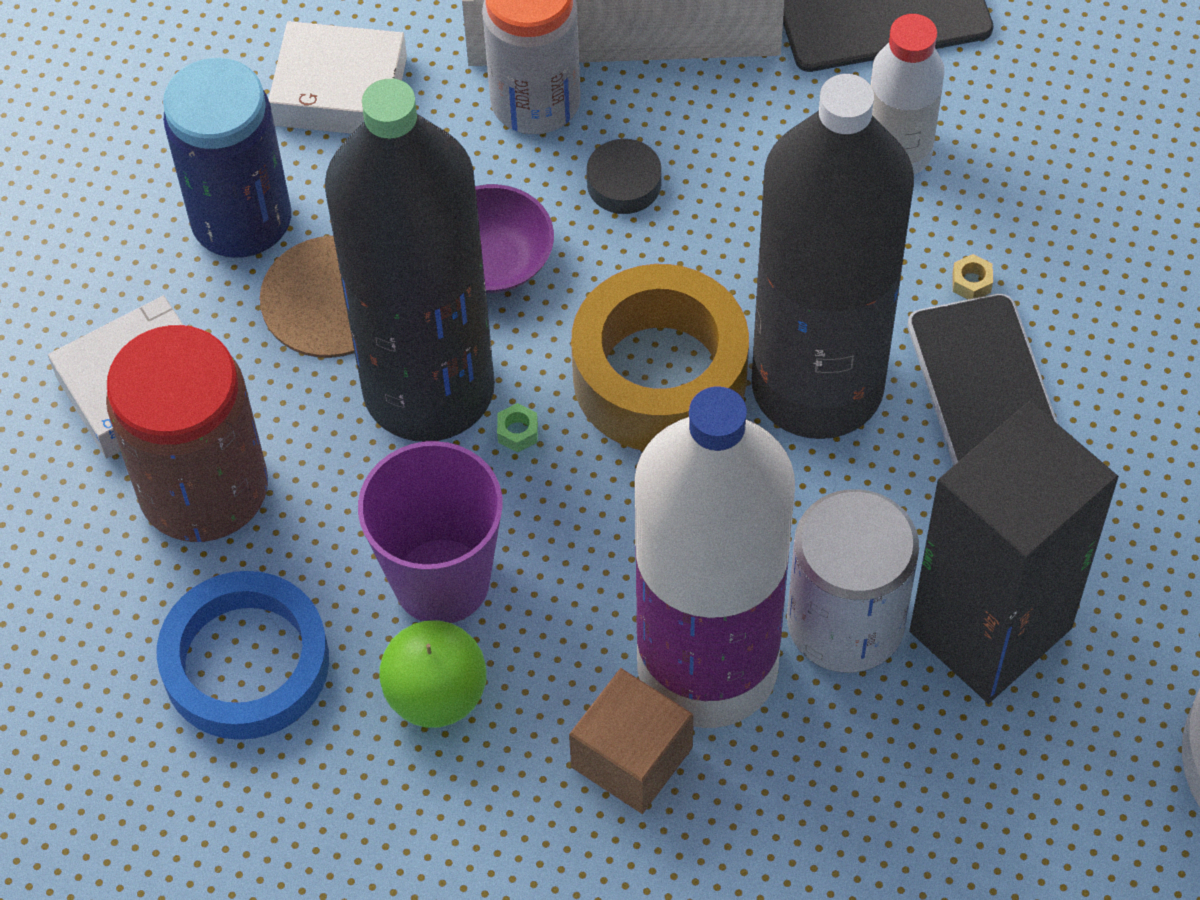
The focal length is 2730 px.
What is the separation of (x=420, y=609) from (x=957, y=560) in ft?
1.113

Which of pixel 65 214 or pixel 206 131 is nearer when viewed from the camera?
pixel 206 131

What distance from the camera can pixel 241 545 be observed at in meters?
1.744

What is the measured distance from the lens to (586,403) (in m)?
1.768

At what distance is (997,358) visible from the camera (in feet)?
5.882

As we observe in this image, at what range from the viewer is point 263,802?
5.435ft

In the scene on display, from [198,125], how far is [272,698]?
0.369m

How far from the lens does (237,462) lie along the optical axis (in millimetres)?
1683

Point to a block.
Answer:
(631,740)

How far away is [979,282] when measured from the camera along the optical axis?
1.816m

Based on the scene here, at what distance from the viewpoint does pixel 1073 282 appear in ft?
6.006

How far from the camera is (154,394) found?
1638 millimetres

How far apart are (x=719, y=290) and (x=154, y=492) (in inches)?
15.23

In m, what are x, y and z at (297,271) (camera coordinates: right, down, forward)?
(-0.204, -0.121, 1.841)

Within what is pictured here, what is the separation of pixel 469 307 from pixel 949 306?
34.4 cm

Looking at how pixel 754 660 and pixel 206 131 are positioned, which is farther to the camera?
pixel 206 131

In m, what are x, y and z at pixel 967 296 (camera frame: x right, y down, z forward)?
(0.246, -0.103, 1.822)
